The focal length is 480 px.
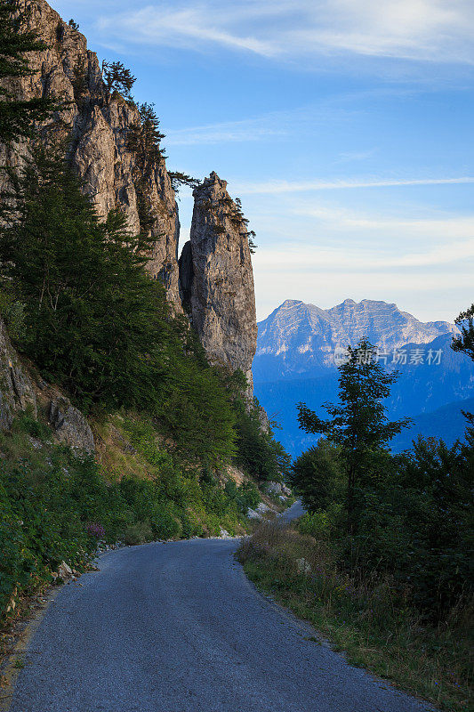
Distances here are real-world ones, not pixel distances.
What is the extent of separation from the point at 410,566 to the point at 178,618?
4.62m

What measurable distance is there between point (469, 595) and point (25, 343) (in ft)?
69.5

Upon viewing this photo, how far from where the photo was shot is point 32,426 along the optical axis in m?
19.8

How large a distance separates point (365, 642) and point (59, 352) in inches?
776

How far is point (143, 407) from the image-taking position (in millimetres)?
27734

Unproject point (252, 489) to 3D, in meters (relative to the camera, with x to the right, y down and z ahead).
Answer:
(1.95, 17.24, 61.19)

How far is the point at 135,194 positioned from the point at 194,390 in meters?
36.9

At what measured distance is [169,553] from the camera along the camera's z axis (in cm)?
1608

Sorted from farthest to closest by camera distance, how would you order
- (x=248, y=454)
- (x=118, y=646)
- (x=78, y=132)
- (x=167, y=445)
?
(x=248, y=454) > (x=78, y=132) > (x=167, y=445) > (x=118, y=646)

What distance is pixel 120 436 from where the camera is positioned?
3061 cm

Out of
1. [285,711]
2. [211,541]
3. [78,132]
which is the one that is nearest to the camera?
[285,711]

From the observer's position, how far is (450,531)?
9.23 meters

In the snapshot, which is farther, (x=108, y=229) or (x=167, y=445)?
(x=167, y=445)

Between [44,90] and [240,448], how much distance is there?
53573 mm

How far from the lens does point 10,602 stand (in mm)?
6801

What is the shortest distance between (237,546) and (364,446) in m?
7.39

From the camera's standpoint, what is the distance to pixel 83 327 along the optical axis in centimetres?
2397

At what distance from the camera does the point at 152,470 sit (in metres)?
30.6

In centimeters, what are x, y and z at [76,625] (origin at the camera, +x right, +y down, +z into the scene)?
(-243, 409, 721)

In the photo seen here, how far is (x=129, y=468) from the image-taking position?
27.7 metres

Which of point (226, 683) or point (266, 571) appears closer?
point (226, 683)

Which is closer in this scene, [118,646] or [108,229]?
[118,646]

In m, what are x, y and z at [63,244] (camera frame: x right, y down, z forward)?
(-9.01, -5.80, 24.69)
